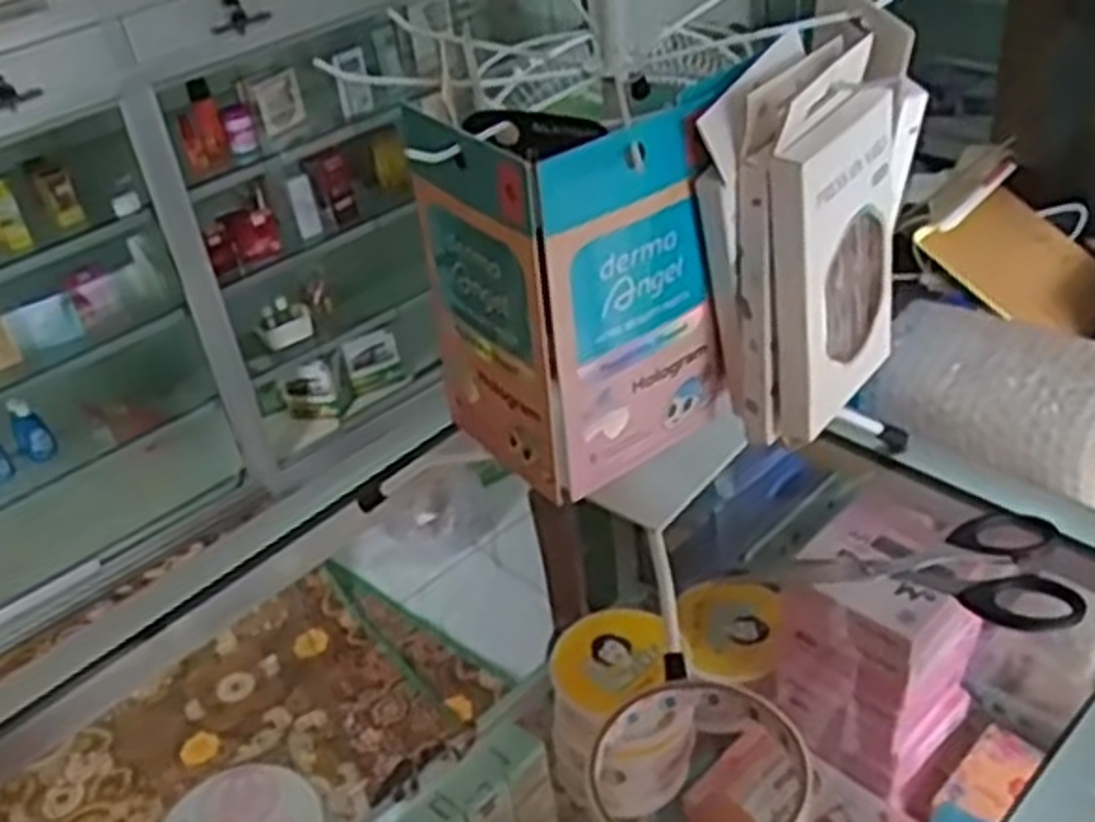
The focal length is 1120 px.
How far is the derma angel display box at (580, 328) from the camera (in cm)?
42.9
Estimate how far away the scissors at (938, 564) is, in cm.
49.1
